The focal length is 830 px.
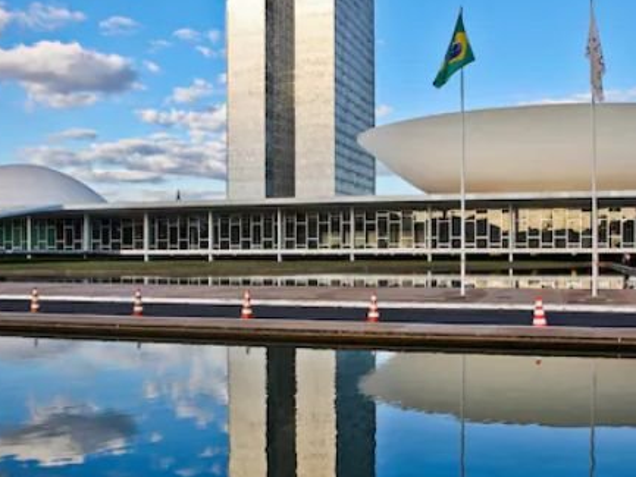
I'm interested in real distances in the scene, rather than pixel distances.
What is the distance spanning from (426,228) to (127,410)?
176 ft

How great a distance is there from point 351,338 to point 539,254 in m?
50.0

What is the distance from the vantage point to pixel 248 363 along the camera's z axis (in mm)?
15358

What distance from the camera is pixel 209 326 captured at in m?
19.0

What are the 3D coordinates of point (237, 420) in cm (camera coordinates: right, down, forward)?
(-108, 243, 1101)

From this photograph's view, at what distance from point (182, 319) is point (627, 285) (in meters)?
22.1

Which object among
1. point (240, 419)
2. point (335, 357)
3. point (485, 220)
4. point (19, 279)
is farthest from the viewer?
point (485, 220)

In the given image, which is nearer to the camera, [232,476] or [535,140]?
[232,476]

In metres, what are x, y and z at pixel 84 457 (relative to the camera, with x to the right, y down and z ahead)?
(-2.61, 2.44, 9.20)

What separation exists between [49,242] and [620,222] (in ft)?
156

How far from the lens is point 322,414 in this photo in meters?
11.3

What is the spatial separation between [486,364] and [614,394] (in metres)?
3.04

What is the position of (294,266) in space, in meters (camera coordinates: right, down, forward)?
(-1.55, 1.83, 54.37)

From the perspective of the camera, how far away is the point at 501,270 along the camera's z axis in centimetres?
4972

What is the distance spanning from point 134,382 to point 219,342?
4729 millimetres

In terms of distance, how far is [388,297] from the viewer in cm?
2678

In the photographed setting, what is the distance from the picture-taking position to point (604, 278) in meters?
41.4

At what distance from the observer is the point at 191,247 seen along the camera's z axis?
227 feet

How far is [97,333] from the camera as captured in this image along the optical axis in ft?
64.1

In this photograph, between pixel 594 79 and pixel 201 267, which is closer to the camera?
pixel 594 79

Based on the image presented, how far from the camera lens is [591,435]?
10.2 m

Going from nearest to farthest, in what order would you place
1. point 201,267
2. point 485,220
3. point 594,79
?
1. point 594,79
2. point 201,267
3. point 485,220

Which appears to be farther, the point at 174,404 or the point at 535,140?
the point at 535,140
